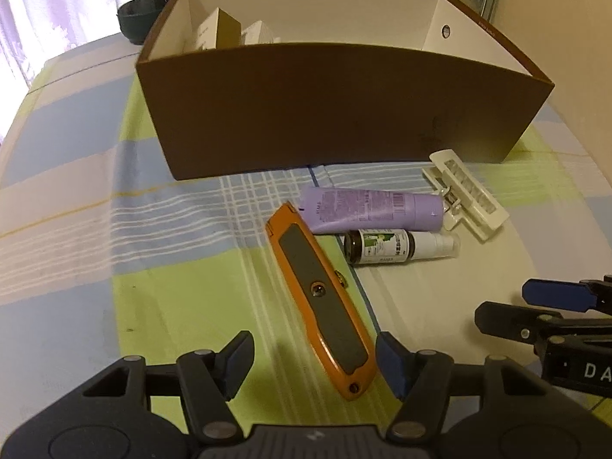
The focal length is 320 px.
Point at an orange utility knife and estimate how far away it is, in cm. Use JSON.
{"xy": [320, 301], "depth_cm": 20.2}
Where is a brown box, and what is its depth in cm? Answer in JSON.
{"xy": [345, 115], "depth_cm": 22.5}
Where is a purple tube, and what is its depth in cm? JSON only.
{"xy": [371, 208], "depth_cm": 23.3}
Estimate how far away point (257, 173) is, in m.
0.266
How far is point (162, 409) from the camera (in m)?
0.167
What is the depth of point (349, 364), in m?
0.186
